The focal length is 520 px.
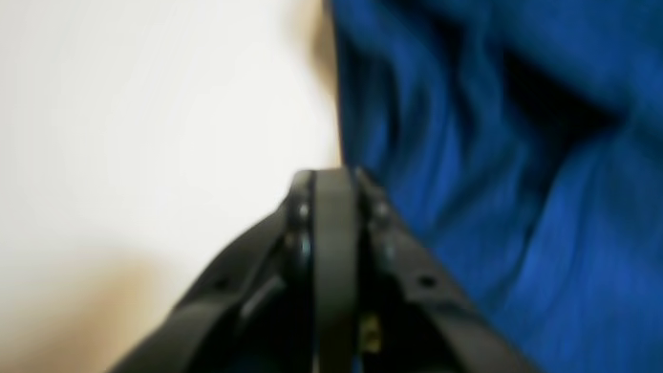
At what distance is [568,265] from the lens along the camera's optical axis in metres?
0.189

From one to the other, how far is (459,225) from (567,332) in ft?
0.185

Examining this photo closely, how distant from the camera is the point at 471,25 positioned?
0.649 ft

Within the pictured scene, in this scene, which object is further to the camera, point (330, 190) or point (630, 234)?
point (630, 234)

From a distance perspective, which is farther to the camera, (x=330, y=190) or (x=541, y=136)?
(x=541, y=136)

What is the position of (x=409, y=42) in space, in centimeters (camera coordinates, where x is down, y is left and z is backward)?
(-5.2, -2.9, -19.6)

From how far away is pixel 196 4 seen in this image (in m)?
0.205

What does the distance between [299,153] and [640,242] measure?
13.2 centimetres

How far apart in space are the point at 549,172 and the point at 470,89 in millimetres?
43

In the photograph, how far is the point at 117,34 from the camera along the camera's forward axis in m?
0.203

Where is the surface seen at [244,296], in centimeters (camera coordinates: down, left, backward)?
(1.8, 1.4, -8.2)

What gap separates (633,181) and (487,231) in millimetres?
62

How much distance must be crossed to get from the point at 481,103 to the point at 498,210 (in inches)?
1.58

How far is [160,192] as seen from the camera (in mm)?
193

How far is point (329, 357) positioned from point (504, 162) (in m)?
0.118

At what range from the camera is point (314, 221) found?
0.340 feet

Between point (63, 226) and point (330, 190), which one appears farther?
point (63, 226)

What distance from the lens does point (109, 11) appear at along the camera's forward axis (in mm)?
205

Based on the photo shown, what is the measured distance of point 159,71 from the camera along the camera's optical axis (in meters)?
0.201

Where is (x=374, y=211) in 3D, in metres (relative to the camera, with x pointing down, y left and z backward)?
(0.005, -0.008, -0.103)

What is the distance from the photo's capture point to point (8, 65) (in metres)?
0.202
